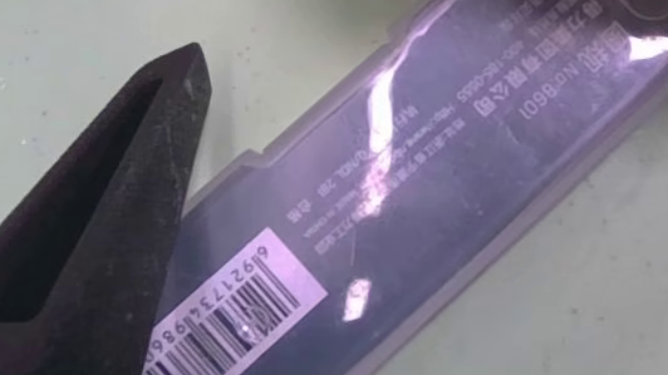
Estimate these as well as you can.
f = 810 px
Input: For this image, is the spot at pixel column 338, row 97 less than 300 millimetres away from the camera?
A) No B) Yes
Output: B)
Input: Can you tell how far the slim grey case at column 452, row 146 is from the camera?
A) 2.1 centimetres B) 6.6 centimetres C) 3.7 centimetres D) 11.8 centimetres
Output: D)
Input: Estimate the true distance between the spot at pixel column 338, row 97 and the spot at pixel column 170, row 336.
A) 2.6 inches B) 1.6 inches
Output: B)
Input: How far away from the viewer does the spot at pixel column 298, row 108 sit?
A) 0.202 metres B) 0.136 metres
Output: B)
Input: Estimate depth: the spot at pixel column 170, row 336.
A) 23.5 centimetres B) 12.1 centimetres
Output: B)
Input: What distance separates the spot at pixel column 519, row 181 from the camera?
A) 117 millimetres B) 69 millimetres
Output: A)
